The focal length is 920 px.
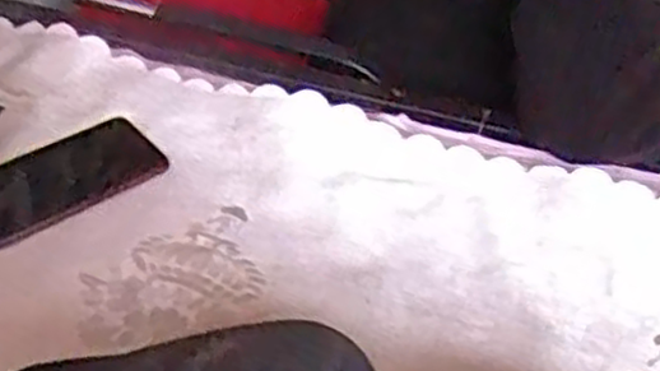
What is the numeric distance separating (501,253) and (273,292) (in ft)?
0.604

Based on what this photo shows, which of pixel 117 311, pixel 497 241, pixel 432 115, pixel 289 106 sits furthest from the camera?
pixel 432 115

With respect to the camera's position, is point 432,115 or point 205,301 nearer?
point 205,301

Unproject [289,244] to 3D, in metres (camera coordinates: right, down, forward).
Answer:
(-0.031, 0.046, 0.716)

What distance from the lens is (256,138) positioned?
798mm

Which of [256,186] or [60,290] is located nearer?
[60,290]

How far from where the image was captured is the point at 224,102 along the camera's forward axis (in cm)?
83.7

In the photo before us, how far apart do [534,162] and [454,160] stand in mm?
74

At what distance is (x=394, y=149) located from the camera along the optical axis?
0.799 metres

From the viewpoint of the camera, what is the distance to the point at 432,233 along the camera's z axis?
2.416 feet

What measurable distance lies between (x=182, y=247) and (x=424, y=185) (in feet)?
0.697

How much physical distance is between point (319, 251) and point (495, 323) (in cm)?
14.6

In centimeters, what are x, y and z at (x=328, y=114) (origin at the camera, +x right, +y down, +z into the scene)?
(-0.2, -6.3, 81.2)

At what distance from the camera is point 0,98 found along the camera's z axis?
77.3 cm

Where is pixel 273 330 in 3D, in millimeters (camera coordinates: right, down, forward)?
(-31, 78, 495)

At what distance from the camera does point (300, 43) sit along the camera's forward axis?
104.1cm

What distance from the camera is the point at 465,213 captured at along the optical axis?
0.754m

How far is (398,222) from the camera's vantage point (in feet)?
2.440

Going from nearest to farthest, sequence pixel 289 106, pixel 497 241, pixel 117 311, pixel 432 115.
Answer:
pixel 117 311 → pixel 497 241 → pixel 289 106 → pixel 432 115

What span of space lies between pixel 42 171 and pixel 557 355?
42.1cm

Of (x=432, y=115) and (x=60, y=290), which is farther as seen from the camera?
(x=432, y=115)

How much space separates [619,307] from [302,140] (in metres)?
0.292

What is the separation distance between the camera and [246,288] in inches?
26.42
